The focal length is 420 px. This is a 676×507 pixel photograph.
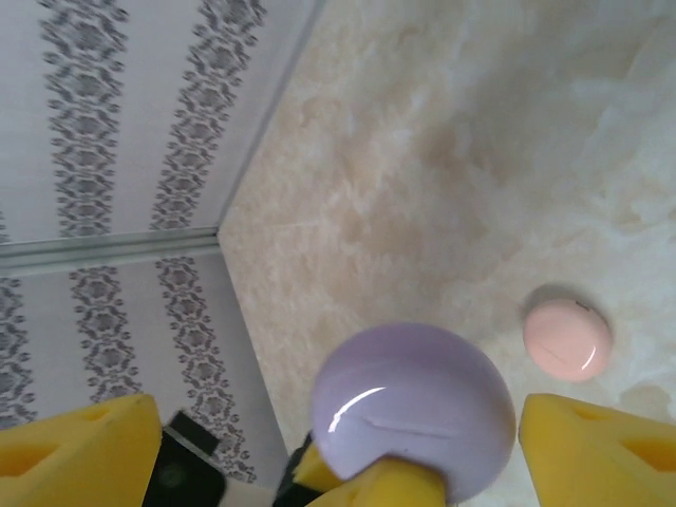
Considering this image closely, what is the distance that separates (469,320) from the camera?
322 mm

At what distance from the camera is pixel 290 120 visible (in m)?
0.497

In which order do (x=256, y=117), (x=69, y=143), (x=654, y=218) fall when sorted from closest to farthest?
(x=654, y=218) → (x=69, y=143) → (x=256, y=117)

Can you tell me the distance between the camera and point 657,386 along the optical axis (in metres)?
0.224

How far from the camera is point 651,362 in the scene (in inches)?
8.85

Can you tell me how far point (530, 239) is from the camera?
0.273m

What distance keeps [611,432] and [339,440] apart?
0.179ft

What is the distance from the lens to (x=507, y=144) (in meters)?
0.277

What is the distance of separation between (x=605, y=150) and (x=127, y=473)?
0.263 m

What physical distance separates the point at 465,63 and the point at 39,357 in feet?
2.216

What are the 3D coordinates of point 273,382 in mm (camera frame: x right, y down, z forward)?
(-101, 193, 641)

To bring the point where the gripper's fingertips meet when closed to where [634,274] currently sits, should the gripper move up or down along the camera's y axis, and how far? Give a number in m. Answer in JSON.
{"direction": "up", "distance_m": 0.026}

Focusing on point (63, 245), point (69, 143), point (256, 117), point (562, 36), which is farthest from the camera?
point (63, 245)

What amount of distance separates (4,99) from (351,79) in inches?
14.09

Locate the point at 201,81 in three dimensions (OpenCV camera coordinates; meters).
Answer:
(-0.164, -0.210, 0.493)

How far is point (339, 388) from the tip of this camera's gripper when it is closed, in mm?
6

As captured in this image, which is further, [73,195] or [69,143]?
[73,195]

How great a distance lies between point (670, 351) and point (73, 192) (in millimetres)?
676

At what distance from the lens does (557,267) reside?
0.261 m

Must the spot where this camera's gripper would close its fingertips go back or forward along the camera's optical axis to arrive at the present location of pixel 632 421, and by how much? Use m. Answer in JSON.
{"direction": "back", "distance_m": 0.018}

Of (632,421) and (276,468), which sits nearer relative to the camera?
(632,421)

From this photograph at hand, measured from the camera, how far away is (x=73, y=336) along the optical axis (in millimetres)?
637

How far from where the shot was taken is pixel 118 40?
41.3 centimetres

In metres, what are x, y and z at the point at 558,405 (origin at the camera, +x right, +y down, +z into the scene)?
(0.044, 0.029, 0.082)

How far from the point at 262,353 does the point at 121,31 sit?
0.464 meters

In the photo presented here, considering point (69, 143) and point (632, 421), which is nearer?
point (632, 421)

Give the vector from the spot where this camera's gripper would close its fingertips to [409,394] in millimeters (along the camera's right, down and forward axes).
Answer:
(15, -6, -4)
